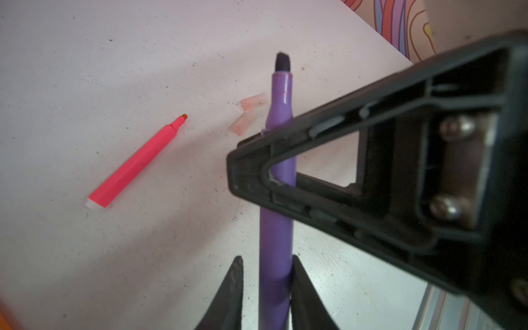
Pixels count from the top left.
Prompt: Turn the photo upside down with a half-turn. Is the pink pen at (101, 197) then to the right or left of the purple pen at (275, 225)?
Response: right

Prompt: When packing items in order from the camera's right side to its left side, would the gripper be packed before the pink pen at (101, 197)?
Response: yes

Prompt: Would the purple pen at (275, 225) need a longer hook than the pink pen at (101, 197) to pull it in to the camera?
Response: no

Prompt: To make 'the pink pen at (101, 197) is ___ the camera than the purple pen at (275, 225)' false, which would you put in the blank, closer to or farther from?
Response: closer to

